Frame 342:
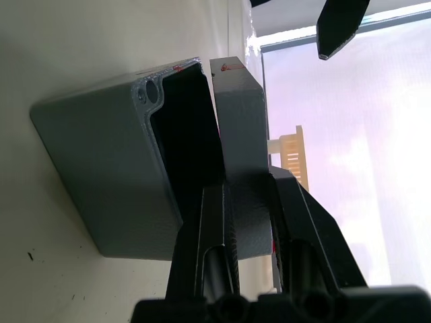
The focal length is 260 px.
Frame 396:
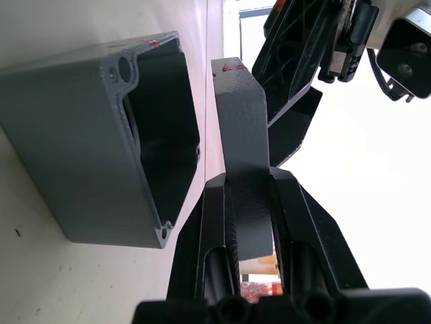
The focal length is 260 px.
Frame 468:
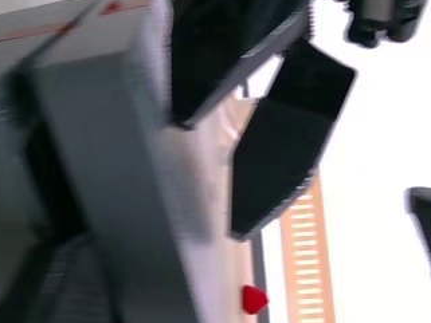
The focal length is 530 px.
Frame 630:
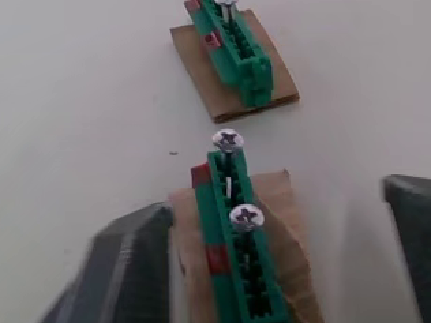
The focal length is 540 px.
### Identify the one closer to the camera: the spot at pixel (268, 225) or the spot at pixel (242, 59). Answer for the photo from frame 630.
the spot at pixel (268, 225)

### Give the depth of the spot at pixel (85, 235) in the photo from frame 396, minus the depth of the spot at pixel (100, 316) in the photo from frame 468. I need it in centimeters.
2.3 cm

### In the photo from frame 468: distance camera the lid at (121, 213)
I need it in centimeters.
9.3 cm

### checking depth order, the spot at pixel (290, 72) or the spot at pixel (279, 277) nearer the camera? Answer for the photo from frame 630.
the spot at pixel (279, 277)

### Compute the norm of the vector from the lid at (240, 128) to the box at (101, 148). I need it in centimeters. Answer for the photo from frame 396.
4.5 cm

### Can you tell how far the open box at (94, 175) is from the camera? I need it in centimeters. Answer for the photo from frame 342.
9.5 cm

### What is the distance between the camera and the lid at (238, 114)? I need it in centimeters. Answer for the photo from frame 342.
8.4 cm

